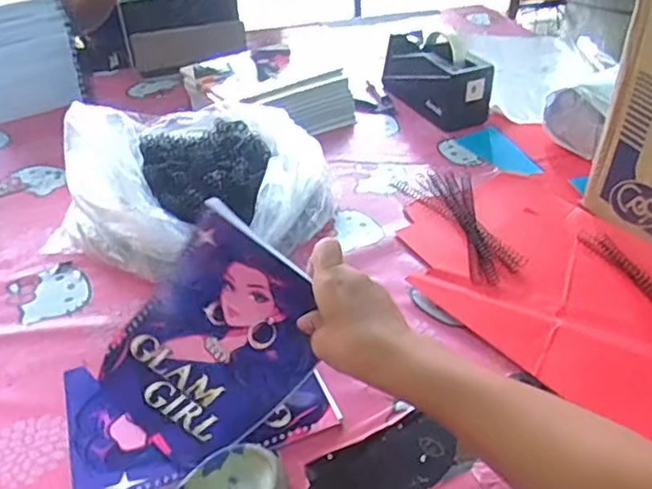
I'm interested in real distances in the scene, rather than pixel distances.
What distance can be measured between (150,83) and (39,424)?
70.9 cm

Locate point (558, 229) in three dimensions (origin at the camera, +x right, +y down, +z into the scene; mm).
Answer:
(271, -17, 701)

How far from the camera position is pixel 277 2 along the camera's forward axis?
6.437ft

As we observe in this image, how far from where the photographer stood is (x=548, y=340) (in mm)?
548

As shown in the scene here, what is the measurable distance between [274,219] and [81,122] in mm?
238

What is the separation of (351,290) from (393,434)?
0.13 meters

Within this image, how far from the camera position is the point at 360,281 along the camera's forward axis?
0.45 meters

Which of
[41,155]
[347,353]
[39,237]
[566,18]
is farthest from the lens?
[566,18]

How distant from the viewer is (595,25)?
2048 mm

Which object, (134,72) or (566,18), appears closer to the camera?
(134,72)

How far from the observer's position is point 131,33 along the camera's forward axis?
1.10 meters

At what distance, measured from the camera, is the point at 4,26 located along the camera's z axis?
0.91 m

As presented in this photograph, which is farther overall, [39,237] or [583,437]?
[39,237]

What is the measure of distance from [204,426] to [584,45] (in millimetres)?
1060

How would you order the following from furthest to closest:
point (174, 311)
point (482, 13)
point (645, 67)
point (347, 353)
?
point (482, 13), point (645, 67), point (174, 311), point (347, 353)

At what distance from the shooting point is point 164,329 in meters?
0.53

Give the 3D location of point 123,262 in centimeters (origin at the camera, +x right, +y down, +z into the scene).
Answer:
(-20.4, 1.8, 63.9)

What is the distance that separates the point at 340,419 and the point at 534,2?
82.31 inches

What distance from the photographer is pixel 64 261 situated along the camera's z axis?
0.68m

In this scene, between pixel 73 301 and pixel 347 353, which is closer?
pixel 347 353

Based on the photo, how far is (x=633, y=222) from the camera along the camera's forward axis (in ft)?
2.16

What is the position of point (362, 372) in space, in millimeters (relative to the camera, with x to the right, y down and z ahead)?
(25, 86, 415)

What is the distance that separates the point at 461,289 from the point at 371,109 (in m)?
0.47
